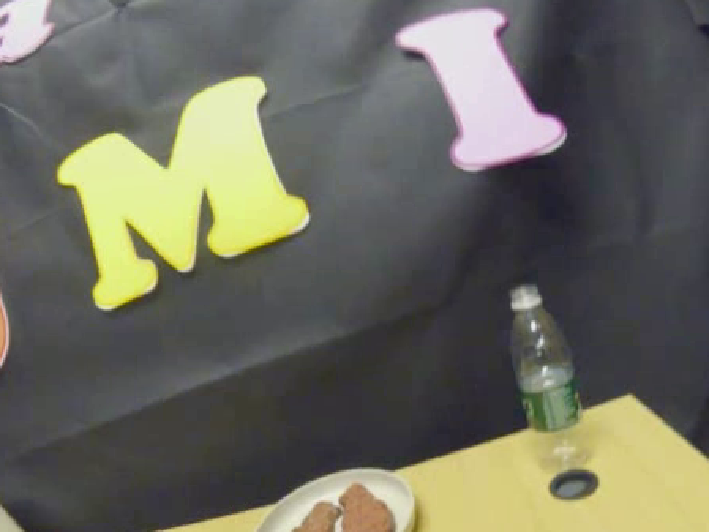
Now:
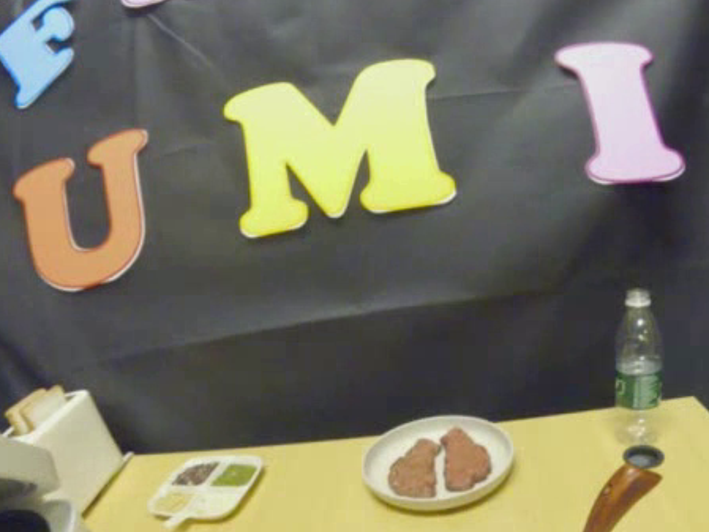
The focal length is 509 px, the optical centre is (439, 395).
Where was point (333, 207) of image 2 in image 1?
[182, 260]
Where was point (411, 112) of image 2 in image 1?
[246, 137]
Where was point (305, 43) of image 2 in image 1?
[128, 86]
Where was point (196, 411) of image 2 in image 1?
[103, 499]
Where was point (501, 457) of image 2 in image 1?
[403, 512]
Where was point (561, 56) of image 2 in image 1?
[402, 38]
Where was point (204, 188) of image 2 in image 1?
[54, 264]
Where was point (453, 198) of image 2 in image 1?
[308, 222]
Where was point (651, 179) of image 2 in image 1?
[529, 154]
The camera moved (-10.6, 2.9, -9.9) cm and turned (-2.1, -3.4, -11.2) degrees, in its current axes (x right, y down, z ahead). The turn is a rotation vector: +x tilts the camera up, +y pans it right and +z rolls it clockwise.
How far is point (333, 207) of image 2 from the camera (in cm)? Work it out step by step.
Same point in image 1: (182, 260)
Lens distortion: too large to triangulate
Depth ~ 73.6 cm
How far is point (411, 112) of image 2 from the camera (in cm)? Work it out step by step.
Same point in image 1: (246, 137)
Lens distortion: too large to triangulate
Depth ~ 68.8 cm
